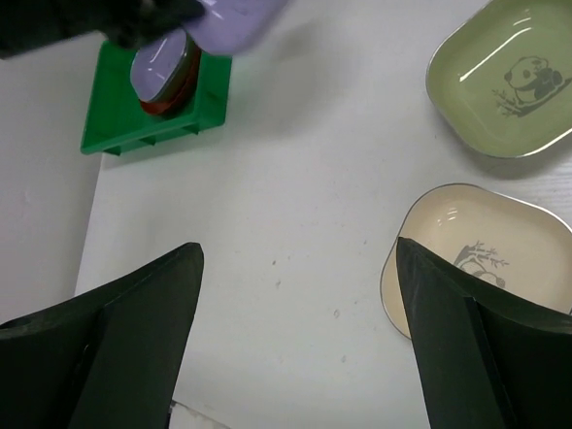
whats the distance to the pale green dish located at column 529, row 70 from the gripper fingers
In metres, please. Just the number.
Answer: 0.310
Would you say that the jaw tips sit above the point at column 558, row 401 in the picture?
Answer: yes
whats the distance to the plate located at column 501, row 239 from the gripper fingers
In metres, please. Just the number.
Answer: 0.246
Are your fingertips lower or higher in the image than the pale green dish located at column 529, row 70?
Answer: lower
